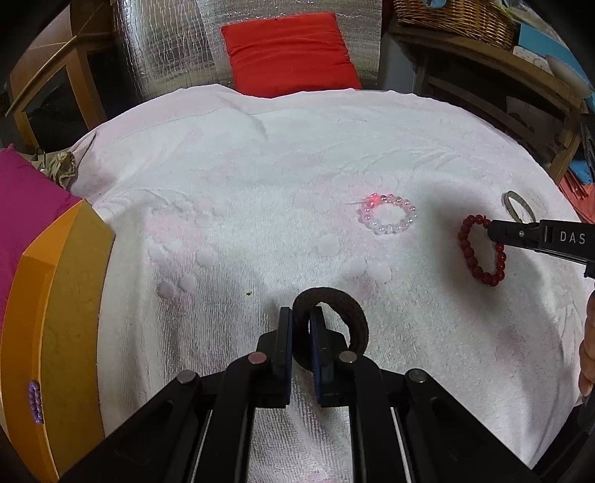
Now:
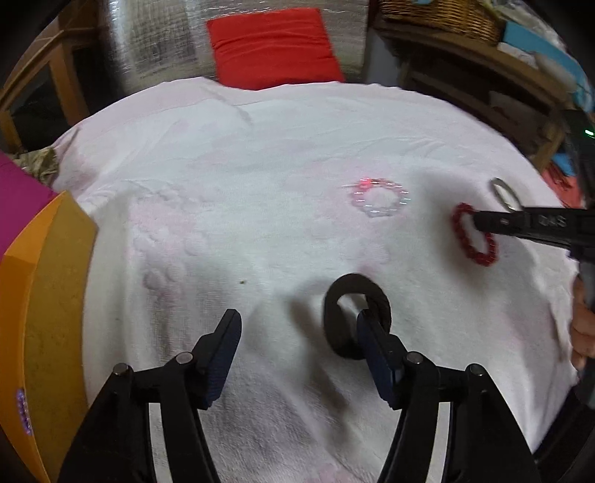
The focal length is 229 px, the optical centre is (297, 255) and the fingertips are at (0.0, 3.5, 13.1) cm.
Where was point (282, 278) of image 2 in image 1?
[287, 294]
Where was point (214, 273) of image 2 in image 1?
[223, 285]
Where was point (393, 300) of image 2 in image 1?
[391, 320]
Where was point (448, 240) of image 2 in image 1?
[454, 259]
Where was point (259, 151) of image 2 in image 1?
[271, 164]
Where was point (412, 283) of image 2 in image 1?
[413, 303]
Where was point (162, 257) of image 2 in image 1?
[175, 267]
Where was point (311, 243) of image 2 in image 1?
[316, 260]
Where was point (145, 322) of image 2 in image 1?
[157, 329]
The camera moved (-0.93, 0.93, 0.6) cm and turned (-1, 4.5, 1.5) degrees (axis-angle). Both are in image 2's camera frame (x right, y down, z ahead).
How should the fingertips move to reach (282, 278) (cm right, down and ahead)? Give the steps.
Same point in image 1: (287, 294)
Lens distortion: small
Without the rotation = (287, 294) rotated by (1, -4.5, -1.5) degrees = (270, 291)
Shift in y = 291 - 278 = 13 px
Pixels from centre = 291 - 255 = 36 px
Depth = (focal length * move down - pixels from centre * move ahead) / shift = (229 * 0.93 - 36 * 0.6) / 13 = (212.97 - 21.6) / 13 = 191.37 / 13 = 14.7 cm
Right of the camera = (x - centre x) * depth / focal length = (282 - 297) * 14.7 / 229 = -1.0 cm
Down from the camera = (y - centre y) * depth / focal length = (278 - 255) * 14.7 / 229 = 1.5 cm
Offset = (right, down, depth) - fingertips = (-1.0, 1.5, 14.7) - (0.0, 3.5, 13.1) = (-1.0, -2.0, 1.6) cm
Is that point where the fingertips would close? no
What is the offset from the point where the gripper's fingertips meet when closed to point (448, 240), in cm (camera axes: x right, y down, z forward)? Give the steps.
Same point in image 1: (454, 259)
Lens distortion: large, but it has little effect on this depth
Without the rotation = (454, 259) rotated by (1, -4.5, -1.5) degrees = (429, 251)
Shift in x = 429 - 448 = -19 px
Pixels from centre = 429 - 297 = 132 px
Depth = (focal length * move right - pixels from centre * move ahead) / shift = (229 * (-0.93) - 132 * 0.6) / (-19) = (-212.97 - 79.2) / (-19) = -292.17 / (-19) = 15.4 cm
Right of the camera: about 12.1 cm
Down from the camera: about -1.2 cm
Offset = (right, down, depth) - fingertips = (12.1, -1.2, 15.4) - (0.0, 3.5, 13.1) = (12.1, -4.7, 2.3) cm
Is that point where the fingertips would close? no
